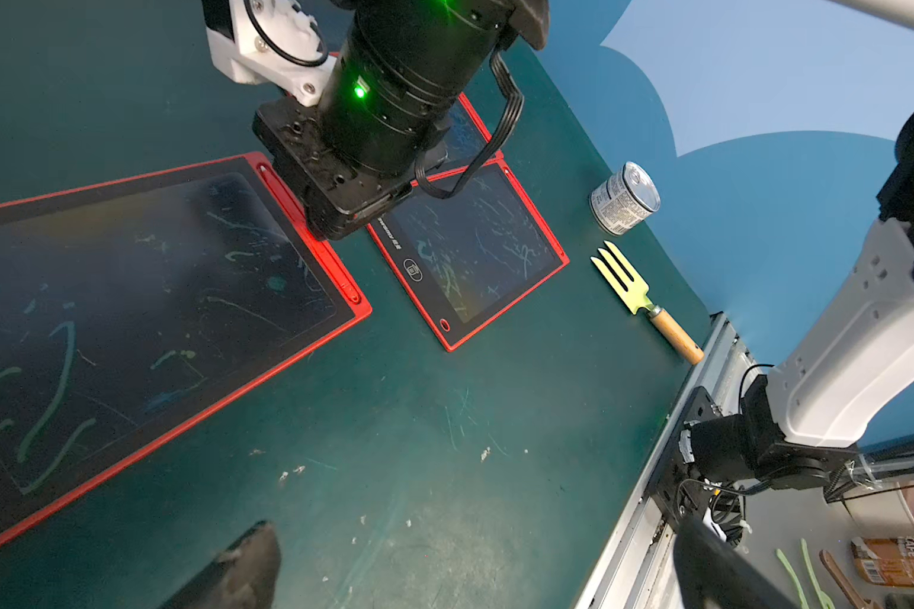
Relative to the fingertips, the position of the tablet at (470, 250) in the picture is higher.
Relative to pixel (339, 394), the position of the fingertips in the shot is lower.
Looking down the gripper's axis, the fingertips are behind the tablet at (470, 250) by 0.296m.
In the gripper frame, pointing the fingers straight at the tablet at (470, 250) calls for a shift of 0.007m to the left and 0.050m down.
